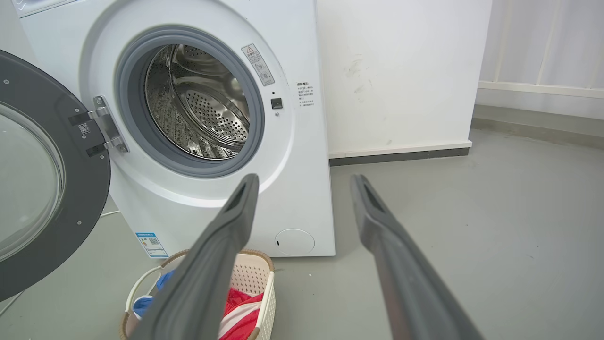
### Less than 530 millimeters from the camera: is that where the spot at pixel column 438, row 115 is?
no

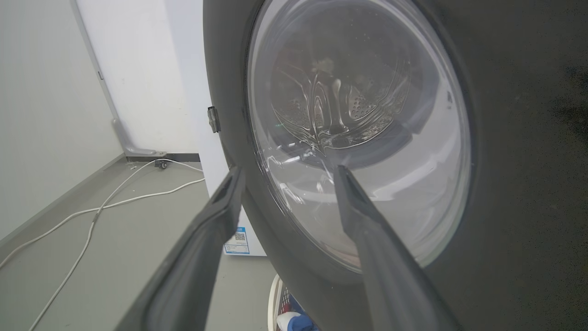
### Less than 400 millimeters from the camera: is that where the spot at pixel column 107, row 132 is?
no

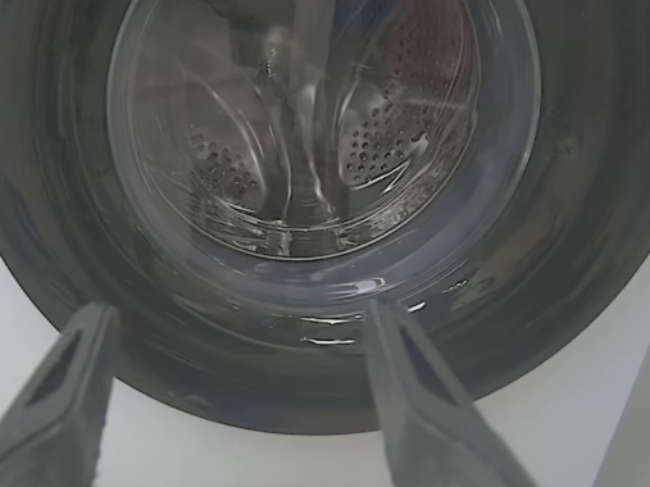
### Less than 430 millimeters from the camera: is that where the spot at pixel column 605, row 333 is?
no

